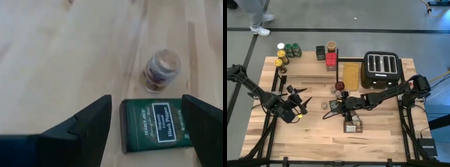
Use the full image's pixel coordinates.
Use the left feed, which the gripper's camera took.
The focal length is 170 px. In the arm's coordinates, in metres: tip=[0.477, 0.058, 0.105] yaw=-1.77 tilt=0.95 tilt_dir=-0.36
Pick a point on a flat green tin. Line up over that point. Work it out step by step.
Flat green tin: at (155, 124)
Where the gripper would land: (126, 131)
Error right in the image ≈ 0.032 m
Error up in the image ≈ 0.008 m
Image right, in the arm's axes = (cos(yaw), sin(yaw)) = (cos(-1.77), sin(-1.77)) = (-0.198, -0.980)
Image up, in the arm's axes = (-sin(yaw), cos(yaw)) = (0.980, -0.198)
Move = error right × image right + error up × image up = 0.032 × (-0.198, -0.980) + 0.008 × (0.980, -0.198) = (0.002, -0.033) m
New position = tip + move = (0.477, 0.058) + (0.002, -0.033) = (0.479, 0.025) m
Length of the move = √(0.002² + (-0.033)²) = 0.033 m
Lined up to begin with (within 0.02 m)? 0.033 ≥ 0.02, so no
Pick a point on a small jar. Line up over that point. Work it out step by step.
Small jar: at (160, 71)
Where the gripper would land: (126, 131)
Error right in the image ≈ 0.036 m
Error up in the image ≈ 0.068 m
Image right, in the arm's axes = (cos(yaw), sin(yaw)) = (cos(-1.77), sin(-1.77)) = (-0.198, -0.980)
Image up, in the arm's axes = (-sin(yaw), cos(yaw)) = (0.980, -0.198)
Move = error right × image right + error up × image up = 0.036 × (-0.198, -0.980) + 0.068 × (0.980, -0.198) = (0.060, -0.049) m
New position = tip + move = (0.477, 0.058) + (0.060, -0.049) = (0.537, 0.009) m
Length of the move = √(0.060² + (-0.049)²) = 0.077 m
Lined up to begin with (within 0.02 m)? 0.077 ≥ 0.02, so no
